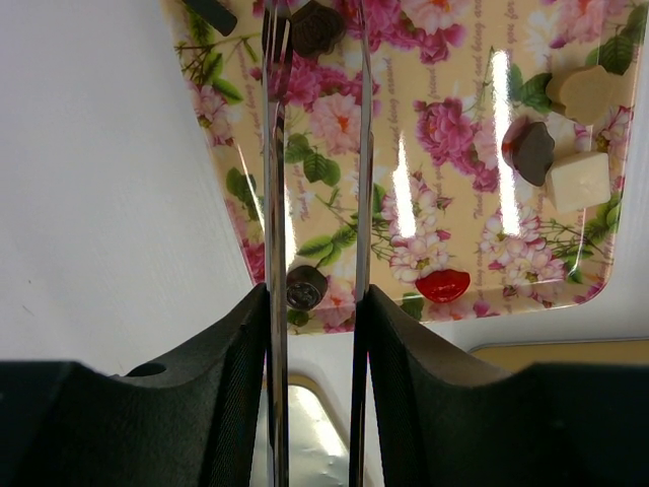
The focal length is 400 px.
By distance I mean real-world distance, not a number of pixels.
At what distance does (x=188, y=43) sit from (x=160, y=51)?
2.1 cm

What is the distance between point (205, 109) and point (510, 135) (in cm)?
16.3

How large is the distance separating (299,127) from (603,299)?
22.0 cm

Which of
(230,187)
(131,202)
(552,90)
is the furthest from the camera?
(131,202)

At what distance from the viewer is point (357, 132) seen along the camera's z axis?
0.711 feet

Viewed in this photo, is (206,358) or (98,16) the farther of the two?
(98,16)

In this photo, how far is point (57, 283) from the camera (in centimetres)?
29.0

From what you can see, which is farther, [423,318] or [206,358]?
[423,318]

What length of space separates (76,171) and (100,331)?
13.0 centimetres

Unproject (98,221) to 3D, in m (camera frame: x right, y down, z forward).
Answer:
(-0.150, -0.016, 0.262)

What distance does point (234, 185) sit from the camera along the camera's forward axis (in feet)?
0.762

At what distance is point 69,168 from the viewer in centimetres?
24.6

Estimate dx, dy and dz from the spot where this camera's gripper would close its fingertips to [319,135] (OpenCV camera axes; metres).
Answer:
(0.000, -0.079, 0.070)

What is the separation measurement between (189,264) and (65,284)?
10.2 centimetres

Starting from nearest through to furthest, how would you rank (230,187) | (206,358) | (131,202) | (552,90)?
(206,358), (552,90), (230,187), (131,202)

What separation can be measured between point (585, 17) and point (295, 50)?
13.7 cm

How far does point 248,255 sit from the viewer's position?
0.810ft

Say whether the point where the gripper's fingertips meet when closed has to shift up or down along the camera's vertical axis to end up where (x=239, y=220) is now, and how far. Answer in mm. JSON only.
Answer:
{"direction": "up", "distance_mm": 33}

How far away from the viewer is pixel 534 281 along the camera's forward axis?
0.250m

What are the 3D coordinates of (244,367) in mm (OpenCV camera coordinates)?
(-18, 28, 90)

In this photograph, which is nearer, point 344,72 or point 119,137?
point 344,72

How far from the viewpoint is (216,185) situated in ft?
0.793

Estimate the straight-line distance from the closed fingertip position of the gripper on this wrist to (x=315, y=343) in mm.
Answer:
153

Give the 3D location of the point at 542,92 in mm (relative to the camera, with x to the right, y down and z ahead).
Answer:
(109, -77, 199)

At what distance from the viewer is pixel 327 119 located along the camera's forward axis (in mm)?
215

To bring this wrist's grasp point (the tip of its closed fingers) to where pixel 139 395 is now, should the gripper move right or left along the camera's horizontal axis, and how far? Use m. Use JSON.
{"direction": "left", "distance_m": 0.017}

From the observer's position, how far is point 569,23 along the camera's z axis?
18.5 centimetres
